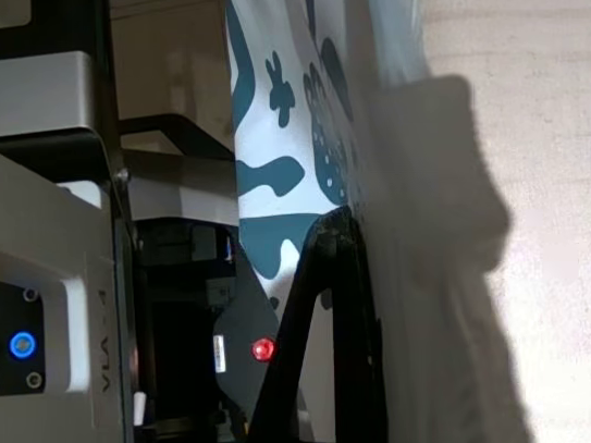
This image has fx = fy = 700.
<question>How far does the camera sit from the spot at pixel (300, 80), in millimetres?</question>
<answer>130 millimetres</answer>
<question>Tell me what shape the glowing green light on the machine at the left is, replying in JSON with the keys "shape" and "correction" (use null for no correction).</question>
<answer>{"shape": "ring", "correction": "The glowing light is blue, not green."}</answer>
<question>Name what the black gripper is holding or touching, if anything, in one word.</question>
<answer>Fabric</answer>
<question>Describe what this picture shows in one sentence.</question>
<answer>A black gripper is at a white sheet of material printed with blue-grey shapes, with grey and black machinery marked "VLA-4" on the left and a pale surface with shadows on the right.</answer>
